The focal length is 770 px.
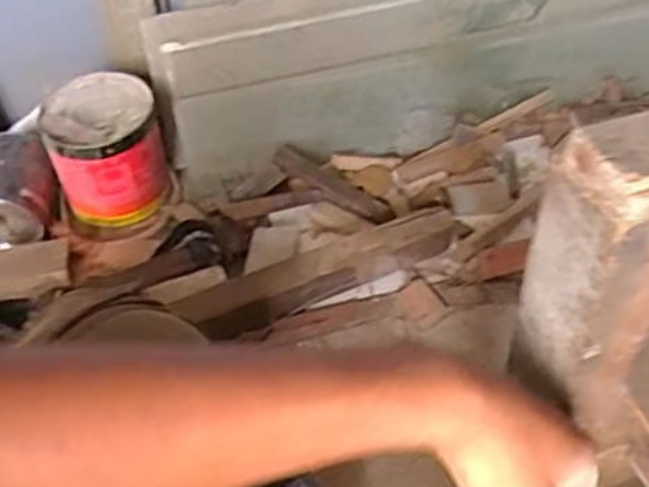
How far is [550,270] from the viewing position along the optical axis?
0.401 metres

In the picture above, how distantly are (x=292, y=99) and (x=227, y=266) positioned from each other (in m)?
0.276

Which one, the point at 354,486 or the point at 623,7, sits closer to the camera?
the point at 354,486

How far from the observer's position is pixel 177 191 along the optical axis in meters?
1.122

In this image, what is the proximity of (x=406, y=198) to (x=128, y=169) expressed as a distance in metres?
0.387

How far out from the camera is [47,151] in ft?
3.291

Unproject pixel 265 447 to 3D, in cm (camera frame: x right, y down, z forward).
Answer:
(-2.3, 8.0, 30.4)

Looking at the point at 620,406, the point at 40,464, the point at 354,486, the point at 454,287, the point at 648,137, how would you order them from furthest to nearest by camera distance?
1. the point at 454,287
2. the point at 354,486
3. the point at 620,406
4. the point at 648,137
5. the point at 40,464

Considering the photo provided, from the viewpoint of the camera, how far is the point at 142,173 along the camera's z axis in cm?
104.7

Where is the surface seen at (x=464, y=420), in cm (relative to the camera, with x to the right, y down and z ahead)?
(6.1, 7.7, 33.9)

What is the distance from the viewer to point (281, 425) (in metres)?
0.304

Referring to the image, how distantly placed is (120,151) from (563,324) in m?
0.719

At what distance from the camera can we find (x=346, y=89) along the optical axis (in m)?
1.147

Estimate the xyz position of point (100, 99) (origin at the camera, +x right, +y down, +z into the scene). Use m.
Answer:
(-0.309, -0.199, 1.046)

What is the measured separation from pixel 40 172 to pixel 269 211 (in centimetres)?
31.6

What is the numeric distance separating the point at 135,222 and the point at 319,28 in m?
0.392

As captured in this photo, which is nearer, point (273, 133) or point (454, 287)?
point (454, 287)

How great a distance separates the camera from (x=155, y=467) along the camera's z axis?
0.927ft

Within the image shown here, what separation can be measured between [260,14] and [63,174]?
1.187 feet

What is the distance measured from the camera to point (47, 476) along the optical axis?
266mm

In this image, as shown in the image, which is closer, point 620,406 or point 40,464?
point 40,464

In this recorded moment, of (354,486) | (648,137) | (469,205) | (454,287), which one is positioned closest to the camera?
(648,137)

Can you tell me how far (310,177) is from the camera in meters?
1.089
